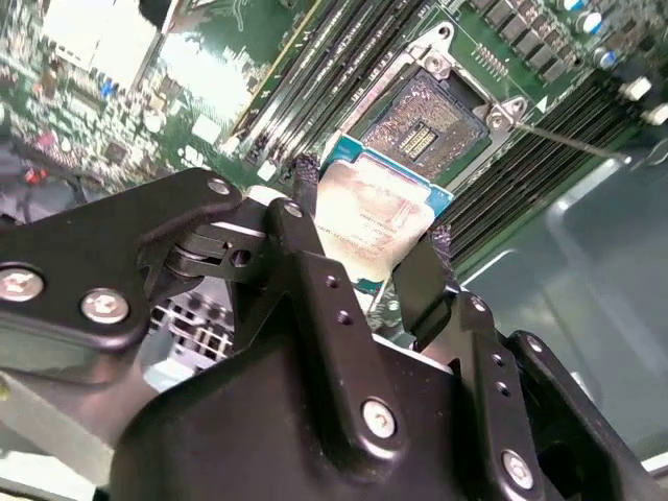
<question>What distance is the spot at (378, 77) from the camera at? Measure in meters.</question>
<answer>0.209</answer>
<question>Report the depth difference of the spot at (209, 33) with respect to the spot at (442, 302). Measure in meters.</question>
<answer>0.076</answer>
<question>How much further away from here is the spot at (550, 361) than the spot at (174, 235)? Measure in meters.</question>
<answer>0.020</answer>
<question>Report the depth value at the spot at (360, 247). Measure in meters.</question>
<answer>0.151</answer>
